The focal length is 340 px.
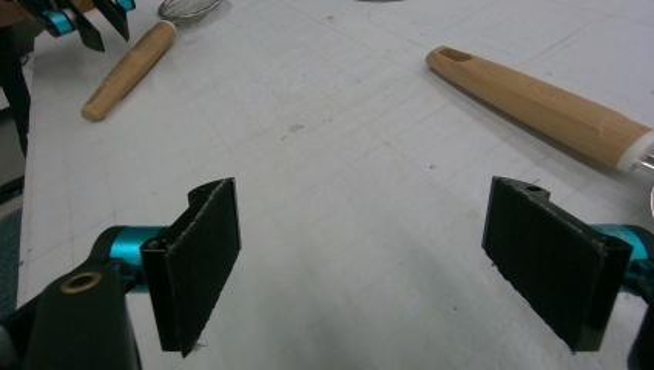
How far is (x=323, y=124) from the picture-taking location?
20.0 centimetres

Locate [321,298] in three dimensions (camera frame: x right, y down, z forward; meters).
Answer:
(-0.002, 0.045, 0.132)

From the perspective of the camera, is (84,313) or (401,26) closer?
(84,313)

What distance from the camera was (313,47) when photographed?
0.857ft

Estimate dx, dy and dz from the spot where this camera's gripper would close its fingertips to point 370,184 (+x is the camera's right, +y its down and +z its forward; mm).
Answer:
(13, -9, 52)

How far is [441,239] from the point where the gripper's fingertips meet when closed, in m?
0.049

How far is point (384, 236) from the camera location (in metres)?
0.145

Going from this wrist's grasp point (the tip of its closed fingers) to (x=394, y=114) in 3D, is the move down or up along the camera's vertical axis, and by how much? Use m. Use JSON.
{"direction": "up", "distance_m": 0.049}

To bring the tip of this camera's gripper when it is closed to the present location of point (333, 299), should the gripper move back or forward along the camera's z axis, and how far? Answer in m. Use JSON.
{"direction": "forward", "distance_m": 0.019}

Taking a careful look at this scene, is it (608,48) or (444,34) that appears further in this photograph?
(444,34)

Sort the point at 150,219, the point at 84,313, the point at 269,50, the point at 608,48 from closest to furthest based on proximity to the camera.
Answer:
the point at 84,313 < the point at 150,219 < the point at 608,48 < the point at 269,50

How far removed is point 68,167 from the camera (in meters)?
0.221

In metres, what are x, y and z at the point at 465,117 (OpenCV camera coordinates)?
(0.075, -0.037, 0.182)

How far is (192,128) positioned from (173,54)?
128 mm

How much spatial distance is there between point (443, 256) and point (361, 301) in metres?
0.037

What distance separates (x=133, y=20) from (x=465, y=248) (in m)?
0.436

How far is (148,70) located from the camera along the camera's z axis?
28.8 centimetres

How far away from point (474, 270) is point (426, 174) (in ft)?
0.169

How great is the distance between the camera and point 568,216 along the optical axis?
7.3 centimetres

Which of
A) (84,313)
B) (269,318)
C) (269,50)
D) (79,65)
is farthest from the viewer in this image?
(79,65)

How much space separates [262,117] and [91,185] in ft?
0.366

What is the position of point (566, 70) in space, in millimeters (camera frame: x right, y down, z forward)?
(138, -66, 191)

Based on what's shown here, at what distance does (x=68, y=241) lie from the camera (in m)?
0.177

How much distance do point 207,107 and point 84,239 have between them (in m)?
0.111

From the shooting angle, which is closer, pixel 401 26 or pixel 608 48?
pixel 608 48

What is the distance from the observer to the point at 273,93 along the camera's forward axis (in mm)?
229

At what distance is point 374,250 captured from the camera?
0.142 m
